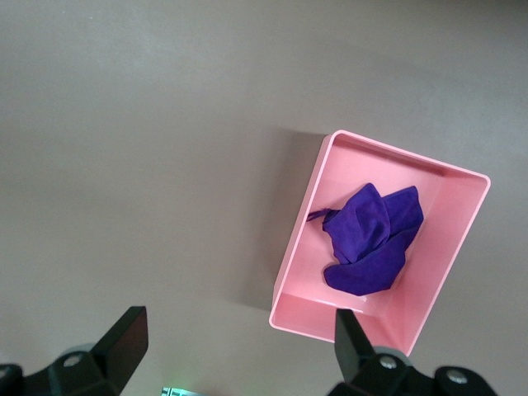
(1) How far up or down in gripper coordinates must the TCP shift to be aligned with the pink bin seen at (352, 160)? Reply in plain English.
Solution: The TCP, moving up or down in the end effector's frame to center on the pink bin seen at (352, 160), needs to go 8.1 cm up.
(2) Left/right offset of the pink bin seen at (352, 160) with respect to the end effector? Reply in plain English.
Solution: The left/right displacement of the pink bin seen at (352, 160) relative to the tool tip is 16.2 cm right.
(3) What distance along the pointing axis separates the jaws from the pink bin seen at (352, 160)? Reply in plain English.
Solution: The pink bin seen at (352, 160) lies ahead of the gripper tips, along the gripper axis, by 39.1 cm.
